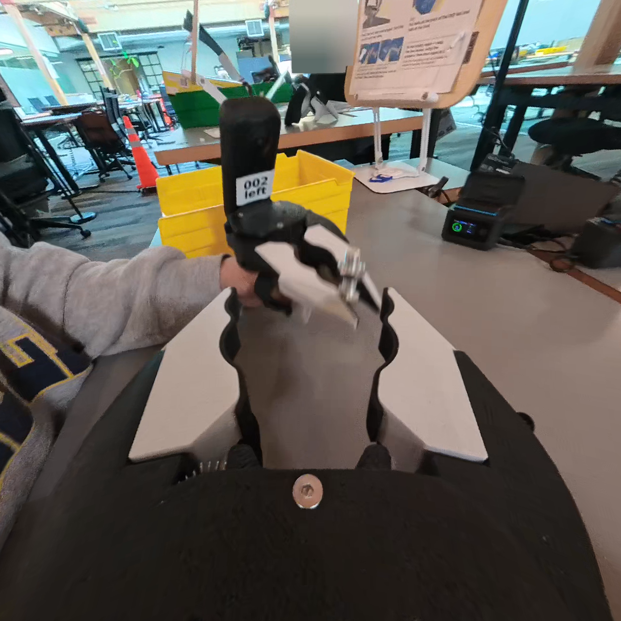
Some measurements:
Query: What's the range from the camera to the surface at (38, 219)?
A) 1.424 m B) 2.197 m
Result: B
Query: does the surface at (106, 171) sit further than 3 m away from the lens
A) Yes B) No
Result: A
Query: How far does the surface at (190, 464) lie from the point of view of this shot?
A) 0.030 m B) 0.062 m
Result: B
Query: Estimate the real-world distance between the surface at (116, 449) and the surface at (38, 219).
A) 1.753 m B) 0.960 m C) 0.526 m D) 3.202 m
Result: D
Query: Is the surface at (418, 36) or the surface at (485, 436) the nearer one?
A) the surface at (485, 436) B) the surface at (418, 36)
Result: A
Query: I want to know how far the surface at (106, 171) is from the surface at (418, 36).
A) 4.869 m B) 3.222 m
Result: A
Query: For the log: distance between the surface at (190, 464) and the surface at (144, 458)?
Result: 0.010 m
